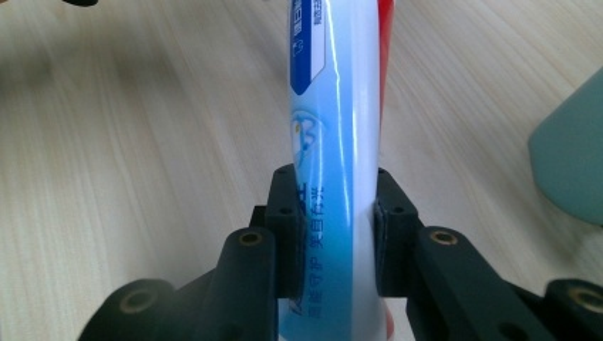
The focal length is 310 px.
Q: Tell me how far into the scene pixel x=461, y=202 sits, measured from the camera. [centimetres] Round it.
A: 18
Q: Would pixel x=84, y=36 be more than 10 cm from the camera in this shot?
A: yes
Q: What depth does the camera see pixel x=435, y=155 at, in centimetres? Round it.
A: 19
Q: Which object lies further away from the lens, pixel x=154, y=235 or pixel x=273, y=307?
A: pixel x=154, y=235
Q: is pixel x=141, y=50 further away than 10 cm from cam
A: yes
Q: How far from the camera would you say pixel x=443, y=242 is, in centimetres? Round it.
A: 7
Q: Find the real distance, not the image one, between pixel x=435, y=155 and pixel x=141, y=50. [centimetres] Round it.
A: 22
